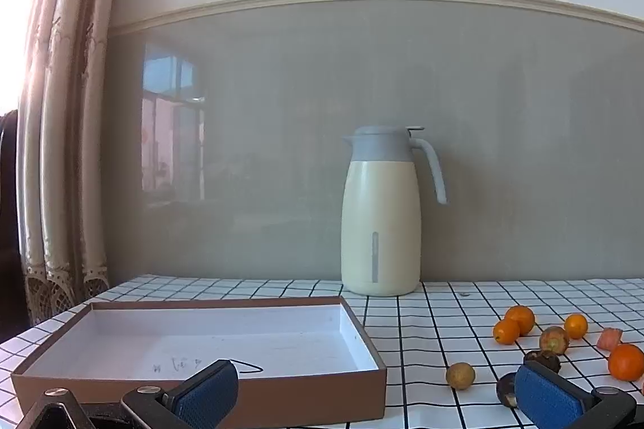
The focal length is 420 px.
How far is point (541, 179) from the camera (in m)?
0.765
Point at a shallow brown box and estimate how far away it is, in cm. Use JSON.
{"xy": [307, 363], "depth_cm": 44.0}
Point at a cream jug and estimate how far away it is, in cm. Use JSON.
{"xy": [379, 220], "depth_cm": 66.2}
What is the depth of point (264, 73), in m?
0.742
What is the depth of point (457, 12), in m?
0.710
